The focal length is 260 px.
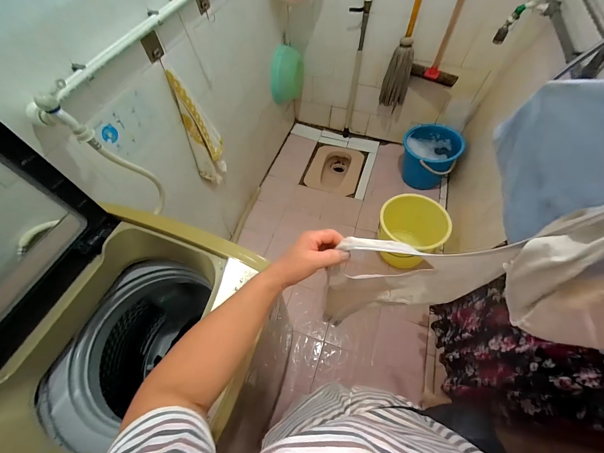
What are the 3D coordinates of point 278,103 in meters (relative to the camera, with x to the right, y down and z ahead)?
(-0.154, -0.819, 1.727)

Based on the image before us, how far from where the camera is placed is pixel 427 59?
1.44m

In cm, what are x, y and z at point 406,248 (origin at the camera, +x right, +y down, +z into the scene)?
(14.4, 3.0, 36.1)

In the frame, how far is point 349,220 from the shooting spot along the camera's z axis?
1.69 meters

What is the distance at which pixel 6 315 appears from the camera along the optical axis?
478 mm

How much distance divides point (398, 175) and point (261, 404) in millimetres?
1597

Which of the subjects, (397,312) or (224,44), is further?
(397,312)

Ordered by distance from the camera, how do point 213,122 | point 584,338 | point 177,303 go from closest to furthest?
point 584,338 → point 177,303 → point 213,122

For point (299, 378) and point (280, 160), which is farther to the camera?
point (280, 160)

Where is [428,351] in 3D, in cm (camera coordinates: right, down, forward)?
(60.5, 59.3, 124.0)

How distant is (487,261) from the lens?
325mm

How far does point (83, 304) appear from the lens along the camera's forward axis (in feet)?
1.91

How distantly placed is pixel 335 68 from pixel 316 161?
0.63 m

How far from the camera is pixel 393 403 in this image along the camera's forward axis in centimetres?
40.6

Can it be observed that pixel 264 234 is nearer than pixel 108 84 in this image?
No

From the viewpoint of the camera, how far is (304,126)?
2.08m

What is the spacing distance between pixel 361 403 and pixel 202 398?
22.8cm

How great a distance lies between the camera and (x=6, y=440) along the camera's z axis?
51.3cm

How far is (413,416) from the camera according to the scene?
0.36 metres

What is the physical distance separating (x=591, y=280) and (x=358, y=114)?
1.90m

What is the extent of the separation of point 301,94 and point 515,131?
1.81 m

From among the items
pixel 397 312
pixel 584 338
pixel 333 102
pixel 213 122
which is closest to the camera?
pixel 584 338

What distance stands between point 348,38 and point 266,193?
1.05m
